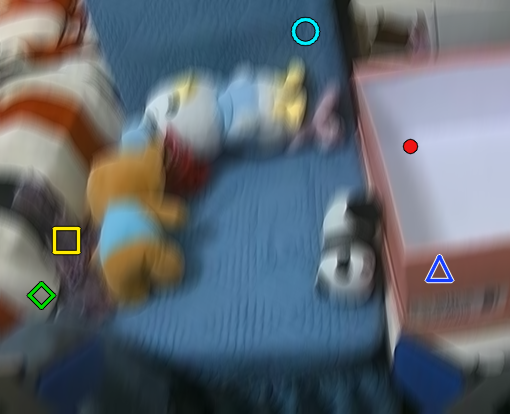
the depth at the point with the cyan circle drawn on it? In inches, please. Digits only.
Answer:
22.3
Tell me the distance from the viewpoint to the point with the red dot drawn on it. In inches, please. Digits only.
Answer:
24.2
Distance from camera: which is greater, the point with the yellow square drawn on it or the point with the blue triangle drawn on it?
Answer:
point with the yellow square drawn on it
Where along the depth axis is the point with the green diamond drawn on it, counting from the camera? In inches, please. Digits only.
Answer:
19.6
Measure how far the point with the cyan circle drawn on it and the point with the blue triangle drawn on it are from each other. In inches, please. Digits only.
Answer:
14.8
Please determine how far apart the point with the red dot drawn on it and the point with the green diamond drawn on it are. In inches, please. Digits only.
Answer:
20.3
